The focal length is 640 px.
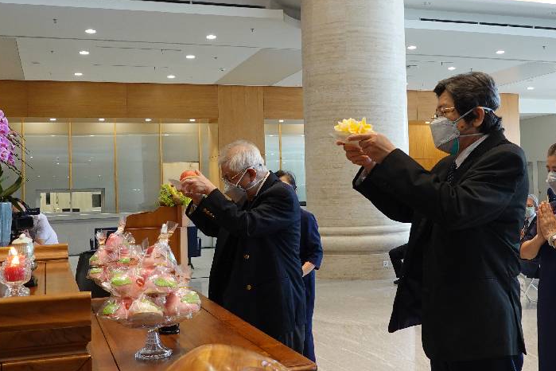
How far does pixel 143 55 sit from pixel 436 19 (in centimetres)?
604

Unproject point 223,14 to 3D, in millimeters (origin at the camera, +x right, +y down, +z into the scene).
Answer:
(-890, -2773, 10607)

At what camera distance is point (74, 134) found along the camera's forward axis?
1695 cm

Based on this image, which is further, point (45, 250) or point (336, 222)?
point (336, 222)

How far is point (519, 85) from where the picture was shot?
19.5 m

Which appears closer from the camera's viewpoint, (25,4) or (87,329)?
(87,329)

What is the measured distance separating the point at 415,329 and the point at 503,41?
367 inches

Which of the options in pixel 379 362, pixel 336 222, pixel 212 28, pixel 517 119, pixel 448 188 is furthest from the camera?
pixel 517 119

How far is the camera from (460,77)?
2241 mm

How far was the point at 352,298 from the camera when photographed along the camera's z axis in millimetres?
7800

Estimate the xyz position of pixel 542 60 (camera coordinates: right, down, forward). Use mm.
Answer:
(6529, -3071, 15934)

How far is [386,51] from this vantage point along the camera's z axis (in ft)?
30.3

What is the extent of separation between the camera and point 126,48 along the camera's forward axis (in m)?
13.1

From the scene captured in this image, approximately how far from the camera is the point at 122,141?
17.5m

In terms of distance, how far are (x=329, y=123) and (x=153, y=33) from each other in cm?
450

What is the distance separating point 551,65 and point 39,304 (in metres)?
17.3

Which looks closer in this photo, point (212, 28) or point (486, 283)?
point (486, 283)

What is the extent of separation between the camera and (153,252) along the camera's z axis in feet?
7.26

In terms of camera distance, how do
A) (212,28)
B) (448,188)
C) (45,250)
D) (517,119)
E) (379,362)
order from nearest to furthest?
(448,188)
(45,250)
(379,362)
(212,28)
(517,119)

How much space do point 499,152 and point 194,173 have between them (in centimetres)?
149

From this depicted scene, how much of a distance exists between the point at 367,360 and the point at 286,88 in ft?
44.5

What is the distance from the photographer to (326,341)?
5.61m

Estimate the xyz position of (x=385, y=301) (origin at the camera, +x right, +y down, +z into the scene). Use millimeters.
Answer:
(1263, 1361, 7510)
